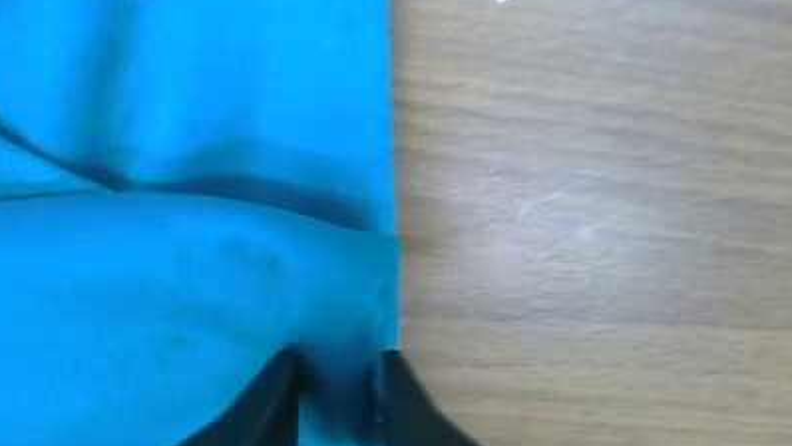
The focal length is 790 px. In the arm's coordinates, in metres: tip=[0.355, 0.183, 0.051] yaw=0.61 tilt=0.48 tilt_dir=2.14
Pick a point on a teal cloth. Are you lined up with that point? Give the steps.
Teal cloth: at (58, 124)
Going straight down, the gripper lands at: (338, 366)
Gap right in the image ≈ -0.053 m
Gap up in the image ≈ 0.043 m
Image right, in the arm's axes = (cos(yaw), sin(yaw)) = (cos(0.61), sin(0.61)) = (0.820, 0.573)
Image up, in the arm's axes = (-sin(yaw), cos(yaw)) = (-0.573, 0.820)
Move = gap right * image right + gap up * image up = -0.053 * (0.820, 0.573) + 0.043 * (-0.573, 0.820) = (-0.068, 0.005) m
Goal = tip + move = (0.355, 0.183) + (-0.068, 0.005) = (0.287, 0.188) m
Distance to move = sqrt((-0.068)^2 + 0.005^2) = 0.068 m
Lined up (within 0.02 m)? 0.068 >= 0.02, so no
